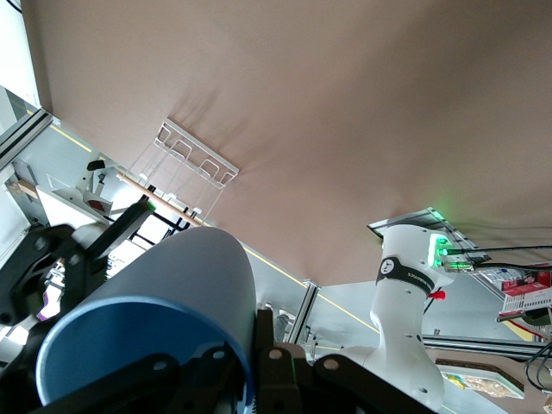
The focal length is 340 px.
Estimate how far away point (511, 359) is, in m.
1.22
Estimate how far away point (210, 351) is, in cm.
11.9
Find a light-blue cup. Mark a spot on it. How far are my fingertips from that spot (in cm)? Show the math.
Where the fingertips would meet: pixel (256, 329), depth ≈ 16.4 cm
Light-blue cup: pixel (181, 301), depth ≈ 11.4 cm
Ahead = object depth - fingertip depth = 11.4 - 16.4 = -5.0 cm
Right of the fingertips ≈ -2.2 cm
Down from the fingertips ≈ -2.8 cm
Distance = sqrt(ahead^2 + right^2 + down^2) = sqrt((-5.0)^2 + (-2.2)^2 + (-2.8)^2) = 6.1 cm
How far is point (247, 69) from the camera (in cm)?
60.8
